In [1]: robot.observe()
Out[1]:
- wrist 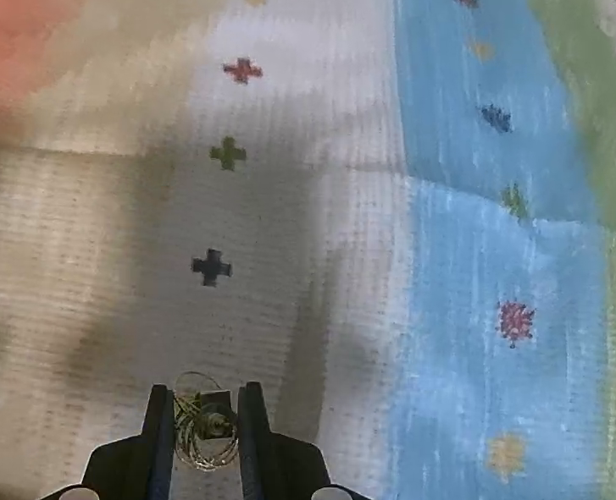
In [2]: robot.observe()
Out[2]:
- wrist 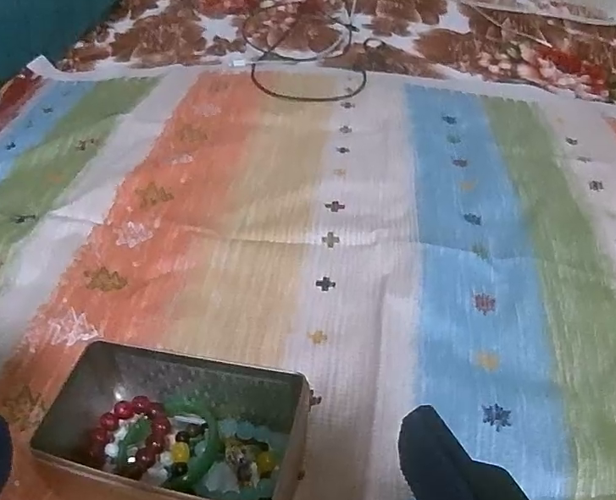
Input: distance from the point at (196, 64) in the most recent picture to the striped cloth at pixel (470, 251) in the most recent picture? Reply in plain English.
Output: Measured in 3D, the distance from the point at (196, 64) in the most recent picture to the striped cloth at pixel (470, 251) in the most recent picture is 58.1 cm.
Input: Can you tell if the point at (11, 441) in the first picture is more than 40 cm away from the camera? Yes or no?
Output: No
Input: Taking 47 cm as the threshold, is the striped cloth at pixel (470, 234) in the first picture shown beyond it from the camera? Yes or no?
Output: No
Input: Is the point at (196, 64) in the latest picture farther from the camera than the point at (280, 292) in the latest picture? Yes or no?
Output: Yes
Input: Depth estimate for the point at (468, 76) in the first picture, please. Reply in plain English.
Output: Seen from the camera, the point at (468, 76) in the first picture lies at a depth of 28.5 cm.
